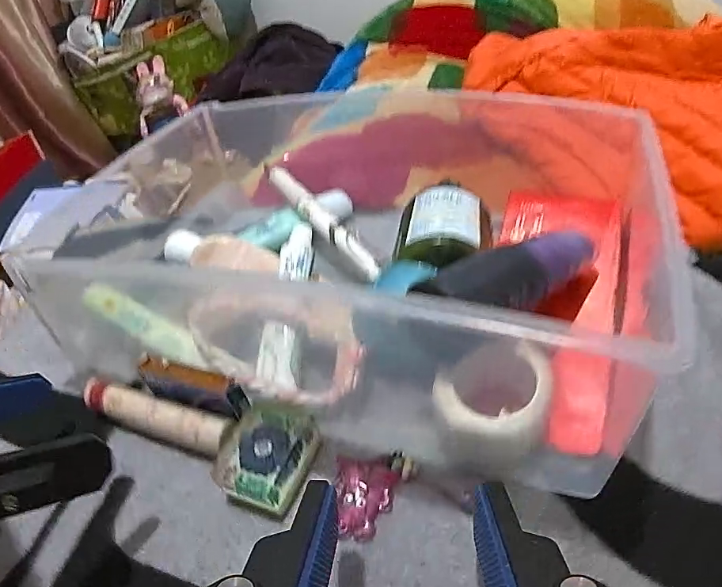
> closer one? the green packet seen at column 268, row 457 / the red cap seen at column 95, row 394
The green packet
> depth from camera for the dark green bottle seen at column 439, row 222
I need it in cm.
Around 18.3 cm
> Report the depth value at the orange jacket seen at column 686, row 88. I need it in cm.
Around 40.8 cm
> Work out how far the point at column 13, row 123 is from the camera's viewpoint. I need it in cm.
Around 143.0 cm
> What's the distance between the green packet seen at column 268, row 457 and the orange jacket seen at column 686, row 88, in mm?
Around 534 mm
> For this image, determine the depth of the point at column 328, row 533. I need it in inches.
Around 3.7 in
